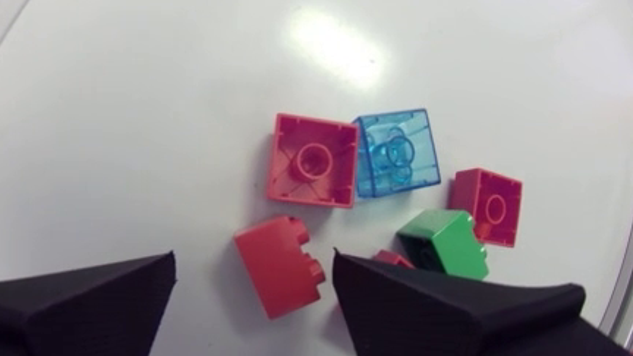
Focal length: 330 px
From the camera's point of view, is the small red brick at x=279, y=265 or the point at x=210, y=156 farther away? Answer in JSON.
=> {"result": "point at x=210, y=156"}
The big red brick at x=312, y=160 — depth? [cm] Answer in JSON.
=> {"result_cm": 12.7}
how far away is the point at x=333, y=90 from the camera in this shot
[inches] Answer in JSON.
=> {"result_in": 5.8}
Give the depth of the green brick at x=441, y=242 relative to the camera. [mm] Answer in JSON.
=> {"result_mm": 121}
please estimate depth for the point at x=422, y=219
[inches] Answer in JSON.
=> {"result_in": 5.7}
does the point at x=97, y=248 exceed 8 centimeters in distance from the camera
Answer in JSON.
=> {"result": true}
